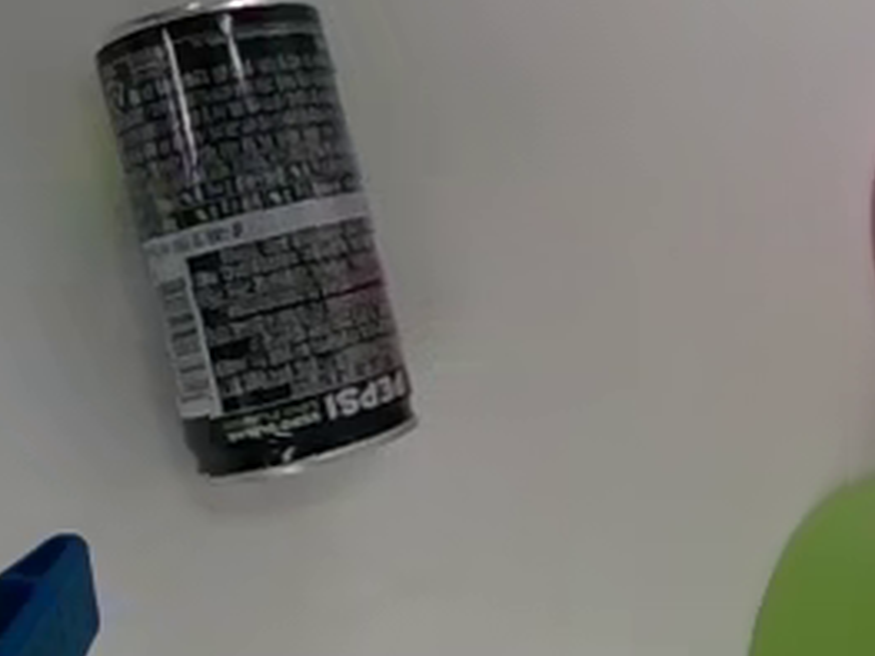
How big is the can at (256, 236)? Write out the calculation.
Real size: about 10.3 cm
Endpoints: (201, 5), (310, 462)
Size in the image = sqrt((310 - 201)^2 + (462 - 5)^2) = 470 px
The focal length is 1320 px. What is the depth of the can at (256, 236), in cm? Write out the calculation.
Distance from the camera = focal length * real size / size in the image = 1320 * 10.3 / 470 = 28.9 cm
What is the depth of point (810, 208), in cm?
45.8
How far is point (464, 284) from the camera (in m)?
0.370
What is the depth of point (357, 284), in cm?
29.5
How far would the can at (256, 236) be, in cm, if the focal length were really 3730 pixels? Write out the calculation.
Distance from the camera = focal length * real size / size in the image = 3730 * 10.3 / 470 = 81.7 cm
